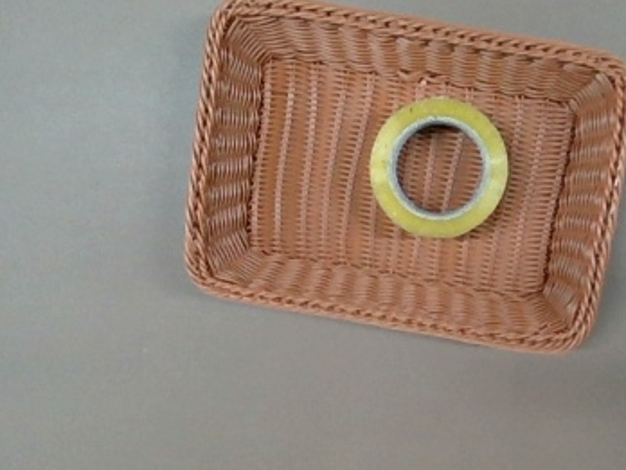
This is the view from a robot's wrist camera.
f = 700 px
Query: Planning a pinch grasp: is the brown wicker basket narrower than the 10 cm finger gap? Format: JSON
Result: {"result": false}
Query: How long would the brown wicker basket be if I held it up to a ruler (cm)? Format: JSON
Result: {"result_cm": 34.4}
